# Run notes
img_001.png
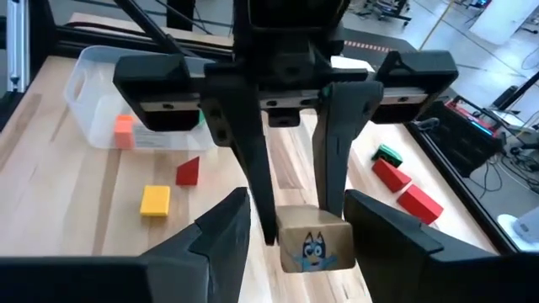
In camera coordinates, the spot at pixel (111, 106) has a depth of 17.1 inches.
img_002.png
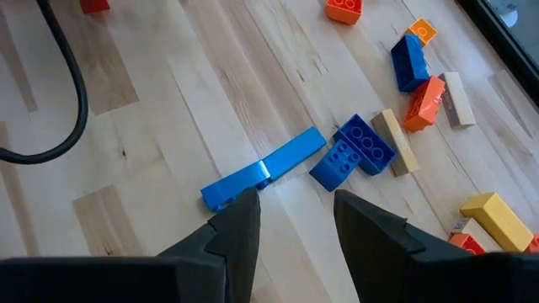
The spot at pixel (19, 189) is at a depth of 9.7 inches.
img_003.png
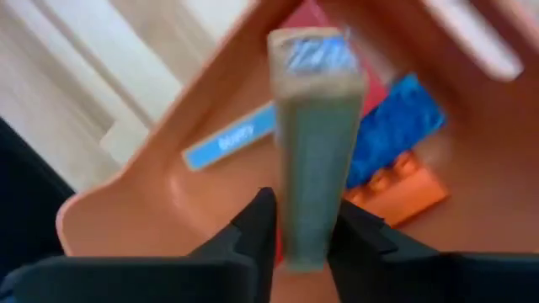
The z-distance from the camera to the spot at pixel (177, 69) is 7.5 inches.
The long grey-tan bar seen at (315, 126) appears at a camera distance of 2.1 inches.
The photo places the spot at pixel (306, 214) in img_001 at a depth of 4.3 inches.
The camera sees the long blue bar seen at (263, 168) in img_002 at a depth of 10.9 inches.
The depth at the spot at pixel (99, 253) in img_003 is 5.7 inches.
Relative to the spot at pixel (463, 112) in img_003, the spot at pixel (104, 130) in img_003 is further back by 2.8 inches.
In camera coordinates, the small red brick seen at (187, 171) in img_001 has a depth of 14.6 inches.
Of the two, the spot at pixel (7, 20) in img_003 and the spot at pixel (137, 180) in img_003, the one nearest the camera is the spot at pixel (137, 180) in img_003.
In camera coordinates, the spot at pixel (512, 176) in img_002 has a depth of 13.7 inches.
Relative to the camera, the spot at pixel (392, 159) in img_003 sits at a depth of 5.9 inches.
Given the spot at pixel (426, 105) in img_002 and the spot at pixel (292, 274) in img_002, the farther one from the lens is the spot at pixel (426, 105) in img_002.
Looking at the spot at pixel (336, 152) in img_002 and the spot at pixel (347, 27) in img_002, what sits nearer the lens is the spot at pixel (336, 152) in img_002.
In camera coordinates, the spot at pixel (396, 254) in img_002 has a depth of 2.4 inches.
